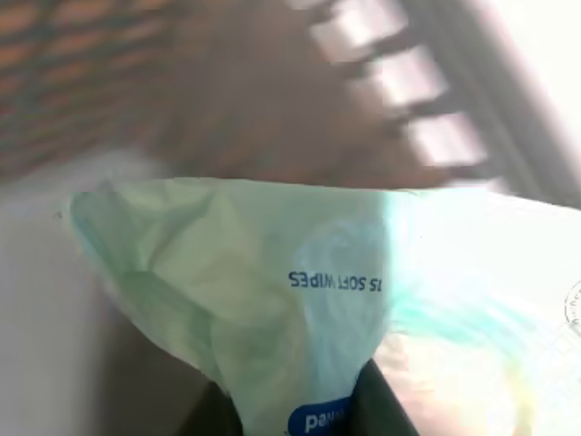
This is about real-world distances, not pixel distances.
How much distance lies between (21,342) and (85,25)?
184mm

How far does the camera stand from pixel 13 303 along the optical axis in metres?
0.307

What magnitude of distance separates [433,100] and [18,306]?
0.854 ft

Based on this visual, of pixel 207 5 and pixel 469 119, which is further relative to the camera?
pixel 207 5

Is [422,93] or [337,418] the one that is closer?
[337,418]

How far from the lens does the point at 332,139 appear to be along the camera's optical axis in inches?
12.31

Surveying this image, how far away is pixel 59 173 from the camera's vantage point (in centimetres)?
34.8

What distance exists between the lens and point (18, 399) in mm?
293

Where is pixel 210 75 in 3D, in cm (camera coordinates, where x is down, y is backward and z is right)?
(-9.3, -34.0, -5.2)

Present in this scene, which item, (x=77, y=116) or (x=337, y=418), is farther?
(x=77, y=116)

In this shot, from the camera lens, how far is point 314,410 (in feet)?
0.245

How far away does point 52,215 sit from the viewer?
0.336 metres

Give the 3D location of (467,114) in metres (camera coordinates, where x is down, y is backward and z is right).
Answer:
(-0.050, -0.257, 0.086)

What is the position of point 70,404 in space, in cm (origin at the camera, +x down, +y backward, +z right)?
(10.8, -30.6, -12.7)

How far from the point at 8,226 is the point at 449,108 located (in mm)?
265

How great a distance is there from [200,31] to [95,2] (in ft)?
0.221

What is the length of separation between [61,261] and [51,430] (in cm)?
9.8

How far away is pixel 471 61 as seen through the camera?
24.6 centimetres

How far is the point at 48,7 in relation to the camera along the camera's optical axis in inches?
9.98

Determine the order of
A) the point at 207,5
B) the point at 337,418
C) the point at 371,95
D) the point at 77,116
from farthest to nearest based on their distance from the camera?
the point at 77,116, the point at 207,5, the point at 371,95, the point at 337,418

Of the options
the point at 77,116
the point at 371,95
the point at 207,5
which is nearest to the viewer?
the point at 371,95

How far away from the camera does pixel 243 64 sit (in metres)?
0.322

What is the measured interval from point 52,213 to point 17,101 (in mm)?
75
